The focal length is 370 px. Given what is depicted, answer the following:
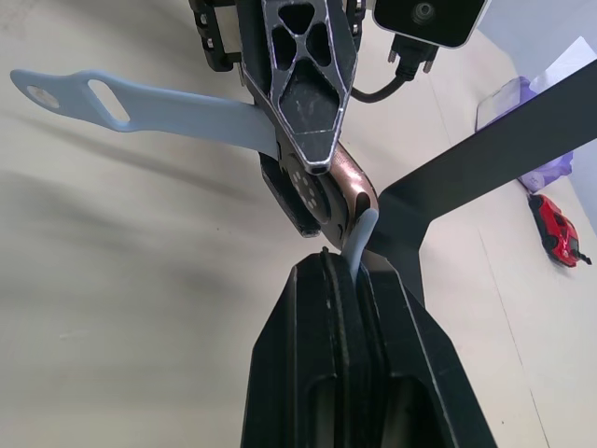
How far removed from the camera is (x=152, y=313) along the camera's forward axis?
14.8 cm

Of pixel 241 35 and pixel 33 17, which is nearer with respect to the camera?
pixel 241 35

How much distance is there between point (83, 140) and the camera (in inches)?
6.44

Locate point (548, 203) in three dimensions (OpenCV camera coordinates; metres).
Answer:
(0.323, -0.023, 0.470)

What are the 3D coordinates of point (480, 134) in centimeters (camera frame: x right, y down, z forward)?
(10.2, -4.8, 20.3)

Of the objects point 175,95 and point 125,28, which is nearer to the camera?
point 175,95

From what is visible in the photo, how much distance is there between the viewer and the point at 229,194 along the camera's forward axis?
7.83 inches

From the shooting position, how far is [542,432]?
0.895 ft

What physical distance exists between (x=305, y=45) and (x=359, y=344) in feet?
0.210

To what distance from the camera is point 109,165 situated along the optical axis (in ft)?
0.543

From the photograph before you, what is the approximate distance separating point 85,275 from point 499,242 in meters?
0.376

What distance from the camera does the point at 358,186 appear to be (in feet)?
0.273

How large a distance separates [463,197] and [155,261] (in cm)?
19.6

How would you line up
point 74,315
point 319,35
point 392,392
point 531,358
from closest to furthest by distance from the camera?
point 392,392, point 319,35, point 74,315, point 531,358

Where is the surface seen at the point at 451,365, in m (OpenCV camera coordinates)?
(0.025, 0.024, 0.060)

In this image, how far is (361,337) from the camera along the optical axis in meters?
0.063

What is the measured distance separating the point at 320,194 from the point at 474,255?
29.1cm

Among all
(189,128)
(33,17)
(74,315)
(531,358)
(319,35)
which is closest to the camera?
(319,35)

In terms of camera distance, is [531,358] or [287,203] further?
[531,358]

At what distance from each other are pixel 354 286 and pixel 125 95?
3.23 inches

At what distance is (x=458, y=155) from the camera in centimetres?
21.8

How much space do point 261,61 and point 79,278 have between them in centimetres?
11.0

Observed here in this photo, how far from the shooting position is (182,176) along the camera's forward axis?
186 millimetres
